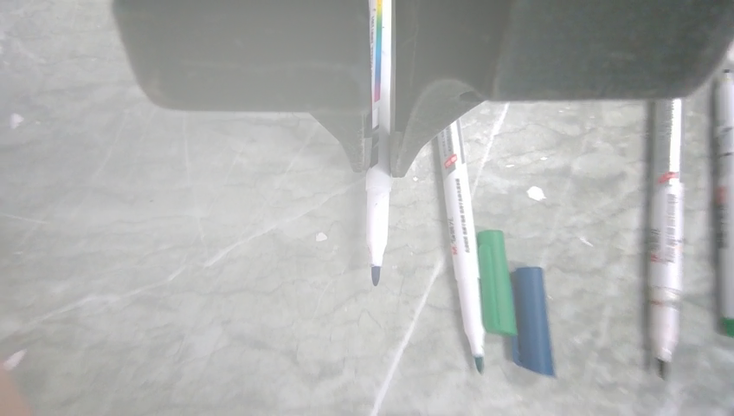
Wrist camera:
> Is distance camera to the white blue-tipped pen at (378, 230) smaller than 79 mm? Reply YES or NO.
NO
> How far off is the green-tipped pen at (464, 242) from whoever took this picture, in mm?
151 mm
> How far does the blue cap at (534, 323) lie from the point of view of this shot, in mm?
146 mm
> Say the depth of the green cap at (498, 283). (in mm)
148 mm
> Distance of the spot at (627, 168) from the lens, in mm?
176 mm
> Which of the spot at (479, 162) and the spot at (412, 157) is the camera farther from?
The spot at (479, 162)
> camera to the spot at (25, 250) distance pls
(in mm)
143 mm
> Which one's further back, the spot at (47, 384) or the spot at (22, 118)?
The spot at (22, 118)
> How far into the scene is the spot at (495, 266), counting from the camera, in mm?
149 mm
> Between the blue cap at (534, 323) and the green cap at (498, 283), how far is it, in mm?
20 mm
